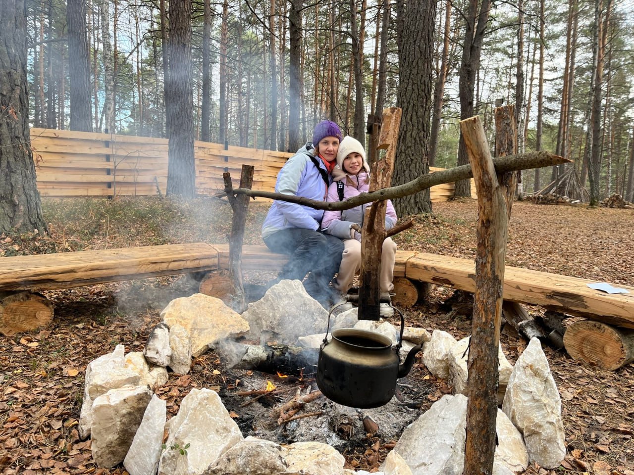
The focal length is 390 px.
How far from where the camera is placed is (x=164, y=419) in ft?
6.21

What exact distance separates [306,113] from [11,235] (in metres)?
26.5

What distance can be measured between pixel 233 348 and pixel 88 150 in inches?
318

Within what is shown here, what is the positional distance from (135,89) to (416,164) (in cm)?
3197

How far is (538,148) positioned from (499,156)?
22.3 metres

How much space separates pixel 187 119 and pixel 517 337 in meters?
7.61

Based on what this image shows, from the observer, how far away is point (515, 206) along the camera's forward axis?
13.5 meters

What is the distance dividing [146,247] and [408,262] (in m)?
2.87

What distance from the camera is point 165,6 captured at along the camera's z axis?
16.7 metres

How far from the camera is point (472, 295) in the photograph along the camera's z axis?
4293mm

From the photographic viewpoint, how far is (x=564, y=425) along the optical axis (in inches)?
92.5

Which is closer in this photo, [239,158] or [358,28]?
[239,158]

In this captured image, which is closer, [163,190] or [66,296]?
[66,296]

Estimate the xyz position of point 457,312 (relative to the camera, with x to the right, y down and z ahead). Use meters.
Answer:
(1.54, 0.82, 4.22)

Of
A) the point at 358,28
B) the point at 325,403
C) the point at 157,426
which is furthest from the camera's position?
the point at 358,28

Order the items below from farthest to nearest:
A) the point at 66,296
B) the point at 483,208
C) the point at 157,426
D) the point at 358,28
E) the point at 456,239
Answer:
the point at 358,28, the point at 456,239, the point at 66,296, the point at 157,426, the point at 483,208

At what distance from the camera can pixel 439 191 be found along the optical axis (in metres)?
15.3

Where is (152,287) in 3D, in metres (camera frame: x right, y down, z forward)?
(-1.92, 0.58, 4.52)

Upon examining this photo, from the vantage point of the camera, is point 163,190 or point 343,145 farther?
point 163,190

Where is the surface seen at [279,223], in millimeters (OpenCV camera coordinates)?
(-417, -155, 4254)

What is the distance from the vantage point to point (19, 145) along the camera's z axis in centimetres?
446

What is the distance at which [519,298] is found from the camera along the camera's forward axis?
132 inches

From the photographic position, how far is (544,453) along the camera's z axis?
2.05 meters
